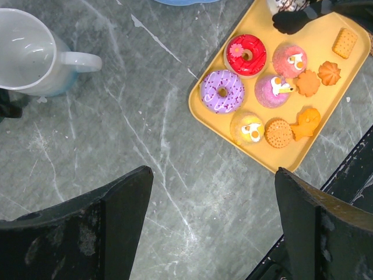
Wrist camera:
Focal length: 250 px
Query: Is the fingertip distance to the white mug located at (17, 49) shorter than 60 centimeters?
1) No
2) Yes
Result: 2) Yes
